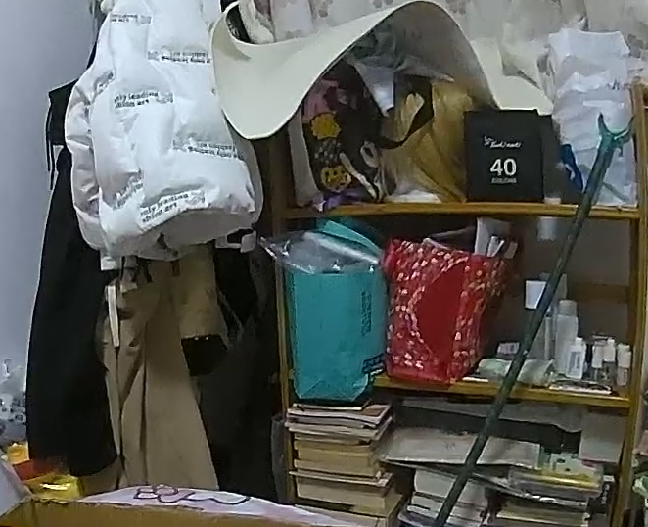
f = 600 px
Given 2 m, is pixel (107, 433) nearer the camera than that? Yep.
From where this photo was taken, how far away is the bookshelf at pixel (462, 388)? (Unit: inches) Approximately 41.1 in.
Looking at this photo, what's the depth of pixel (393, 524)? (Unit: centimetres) Approximately 110.4 cm.
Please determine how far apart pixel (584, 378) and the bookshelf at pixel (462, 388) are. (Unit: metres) Approximately 0.233 m.
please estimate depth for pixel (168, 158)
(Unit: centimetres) Approximately 89.2 cm.
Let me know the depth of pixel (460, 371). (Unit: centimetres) Approximately 106.4 cm.
